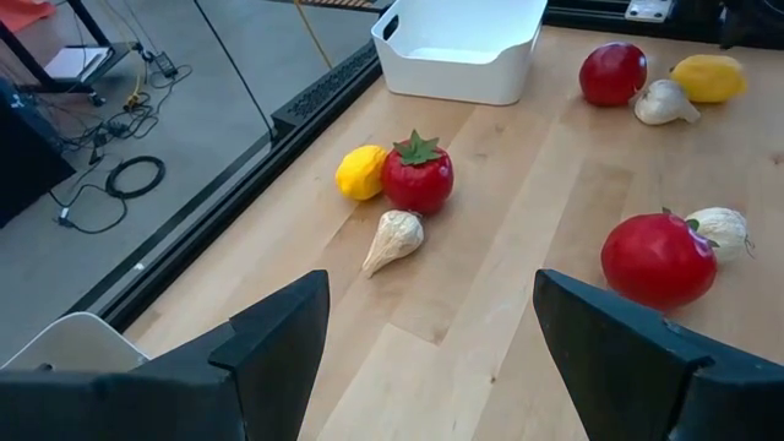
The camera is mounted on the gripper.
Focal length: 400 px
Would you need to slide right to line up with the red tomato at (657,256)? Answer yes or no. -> yes
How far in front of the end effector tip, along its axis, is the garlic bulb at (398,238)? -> 21.7 cm along the approach axis.
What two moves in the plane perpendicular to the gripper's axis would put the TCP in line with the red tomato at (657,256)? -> The gripper should go 16.6 cm right and 5.6 cm down.
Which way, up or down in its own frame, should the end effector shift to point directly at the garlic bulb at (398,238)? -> You'd move down.
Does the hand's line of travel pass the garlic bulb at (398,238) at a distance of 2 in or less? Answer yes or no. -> no
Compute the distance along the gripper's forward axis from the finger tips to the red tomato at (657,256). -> It's 14.6 cm.
